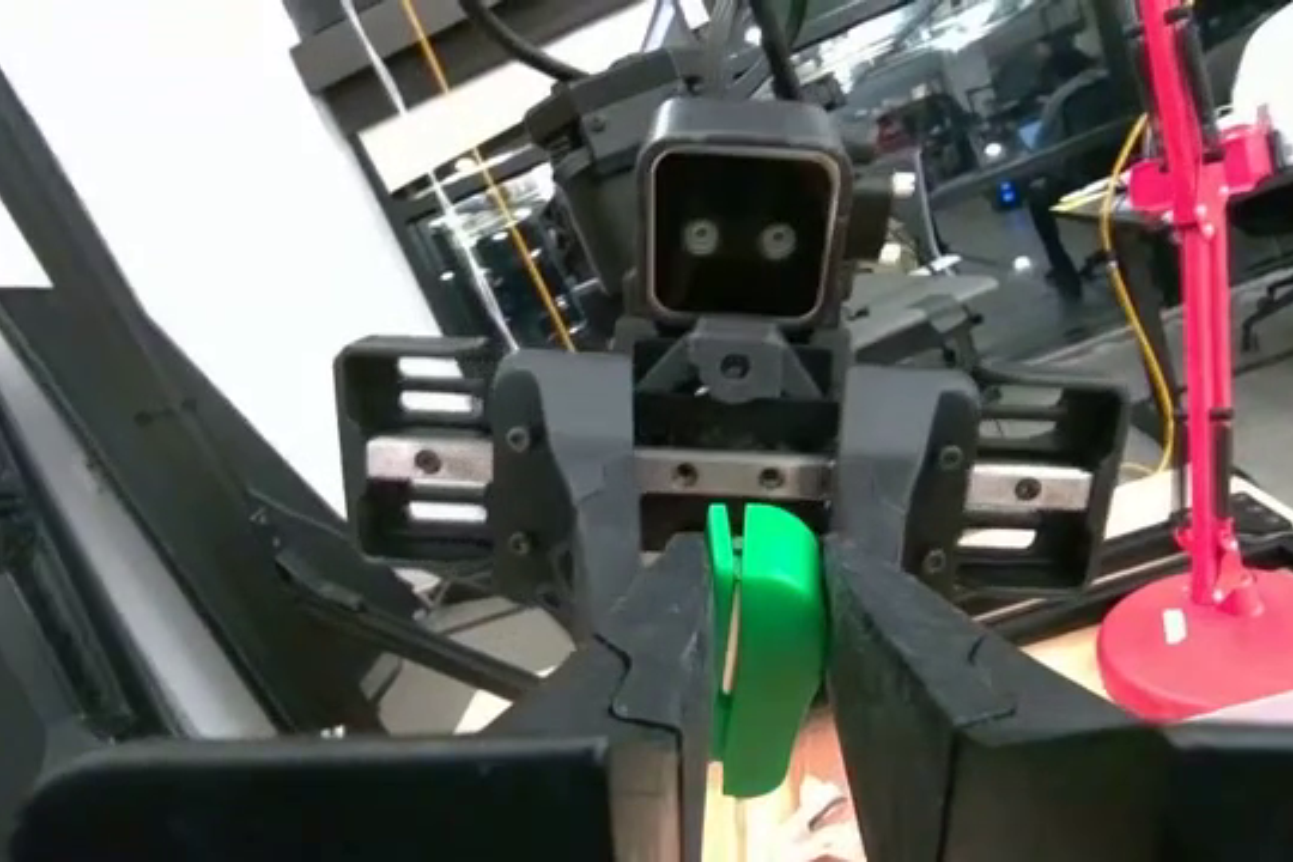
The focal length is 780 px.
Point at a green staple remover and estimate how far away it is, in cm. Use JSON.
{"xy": [767, 575], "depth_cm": 9.6}
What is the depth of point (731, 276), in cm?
19.4
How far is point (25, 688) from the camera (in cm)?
65.2
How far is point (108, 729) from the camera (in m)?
0.704
